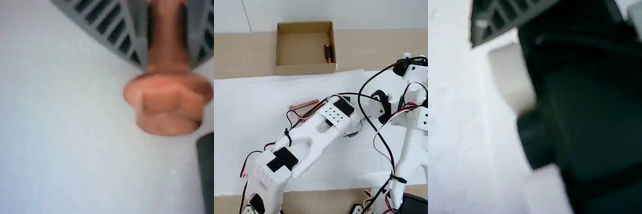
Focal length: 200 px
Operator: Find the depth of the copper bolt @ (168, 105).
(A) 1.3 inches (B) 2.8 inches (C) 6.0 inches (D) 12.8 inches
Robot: B
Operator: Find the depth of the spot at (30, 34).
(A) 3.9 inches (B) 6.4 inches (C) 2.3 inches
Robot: A
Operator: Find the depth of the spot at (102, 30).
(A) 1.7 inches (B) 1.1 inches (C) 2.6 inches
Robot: C
